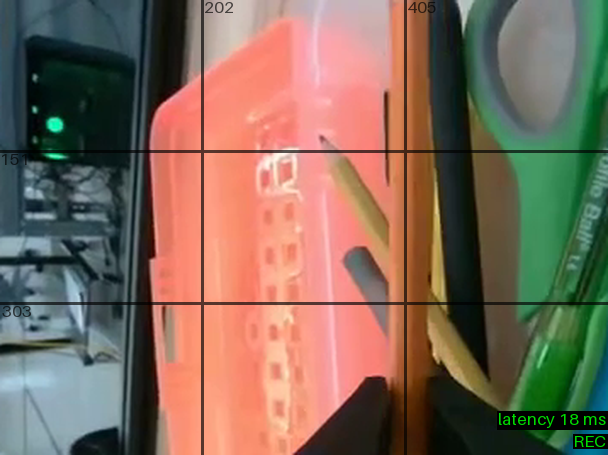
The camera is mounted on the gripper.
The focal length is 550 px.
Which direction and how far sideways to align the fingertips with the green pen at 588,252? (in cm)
3.6 to the right

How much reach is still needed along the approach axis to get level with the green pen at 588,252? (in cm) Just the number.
1.2

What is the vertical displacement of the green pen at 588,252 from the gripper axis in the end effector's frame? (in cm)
2.8 up

